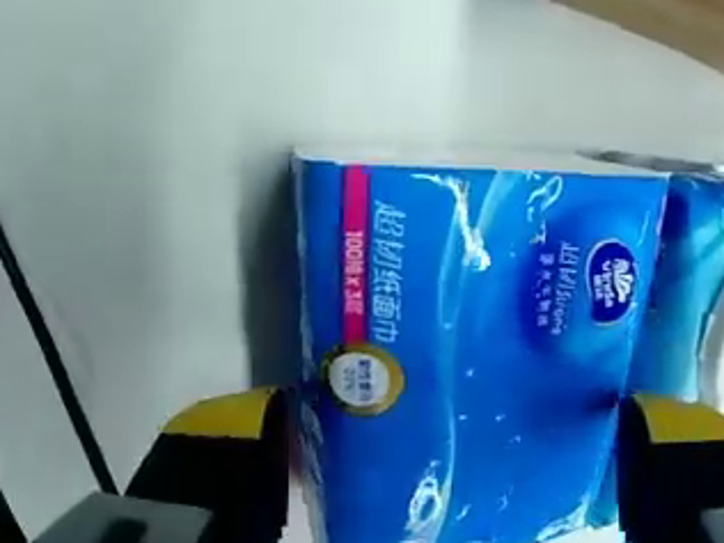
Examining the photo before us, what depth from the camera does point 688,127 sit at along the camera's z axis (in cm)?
16.8

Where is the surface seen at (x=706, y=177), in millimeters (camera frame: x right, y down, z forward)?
(128, -31, 144)

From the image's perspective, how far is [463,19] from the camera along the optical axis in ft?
0.454

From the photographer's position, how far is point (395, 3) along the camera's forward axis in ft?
0.437

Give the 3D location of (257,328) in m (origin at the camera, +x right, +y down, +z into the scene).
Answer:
(-0.035, 0.020, 0.159)

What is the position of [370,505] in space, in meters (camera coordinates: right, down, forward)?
(0.000, 0.062, 0.118)

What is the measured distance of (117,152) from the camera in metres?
0.133

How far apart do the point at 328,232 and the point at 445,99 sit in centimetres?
7.6

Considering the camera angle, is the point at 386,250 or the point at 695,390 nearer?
the point at 386,250

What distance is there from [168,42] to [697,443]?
0.171 m

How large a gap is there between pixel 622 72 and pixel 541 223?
10.3 cm

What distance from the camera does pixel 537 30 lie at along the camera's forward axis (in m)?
0.144

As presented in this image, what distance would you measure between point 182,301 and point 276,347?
3.5 centimetres

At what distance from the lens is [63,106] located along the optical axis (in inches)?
4.91

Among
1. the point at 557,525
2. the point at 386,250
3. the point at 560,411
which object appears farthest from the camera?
the point at 557,525

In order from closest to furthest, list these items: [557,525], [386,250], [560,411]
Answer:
[386,250], [560,411], [557,525]

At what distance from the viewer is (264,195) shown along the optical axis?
0.146m

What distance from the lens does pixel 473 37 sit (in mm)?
141

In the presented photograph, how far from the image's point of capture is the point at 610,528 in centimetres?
24.5

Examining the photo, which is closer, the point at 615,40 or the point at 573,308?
the point at 573,308

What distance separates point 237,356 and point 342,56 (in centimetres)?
10.4

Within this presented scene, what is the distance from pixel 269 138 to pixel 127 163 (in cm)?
4.6
